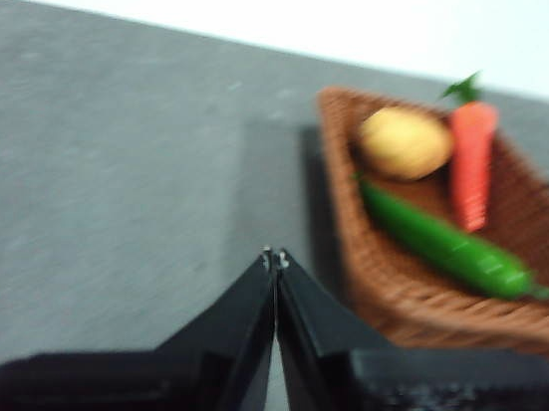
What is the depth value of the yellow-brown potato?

Somewhere near 396 millimetres.

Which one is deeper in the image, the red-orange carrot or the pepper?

The red-orange carrot is farther.

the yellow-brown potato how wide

Around 89 millimetres, I'd say.

